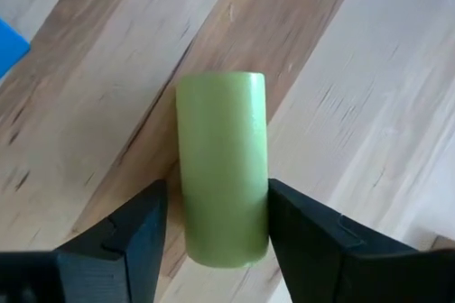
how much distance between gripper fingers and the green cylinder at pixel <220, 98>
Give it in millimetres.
38 mm.

